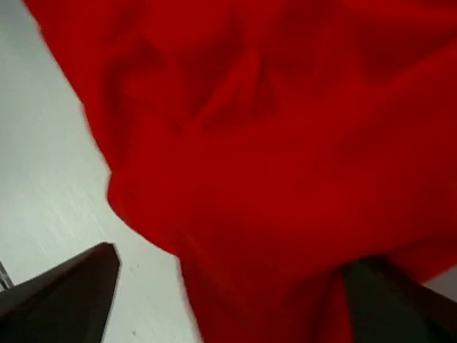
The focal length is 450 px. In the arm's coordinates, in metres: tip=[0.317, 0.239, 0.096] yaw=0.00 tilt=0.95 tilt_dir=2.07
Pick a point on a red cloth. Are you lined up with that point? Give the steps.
Red cloth: at (300, 92)
Going straight down, the gripper lands at: (326, 227)
Gap right in the picture ≈ -0.002 m
Gap up in the picture ≈ 0.060 m
Picture right, in the arm's axes = (cos(yaw), sin(yaw)) = (cos(0.00), sin(0.00)) = (1.000, 0.000)
Picture up, in the arm's axes = (-sin(yaw), cos(yaw)) = (0.000, 1.000)
Move = gap right × picture right + gap up × picture up = -0.002 × (1.000, 0.000) + 0.060 × (0.000, 1.000) = (-0.002, 0.060) m
Target = tip + move = (0.317, 0.239) + (-0.002, 0.060) = (0.315, 0.299) m
Distance to move = √((-0.002)² + 0.060²) = 0.060 m
Lined up (within 0.02 m)? 0.060 ≥ 0.02, so no
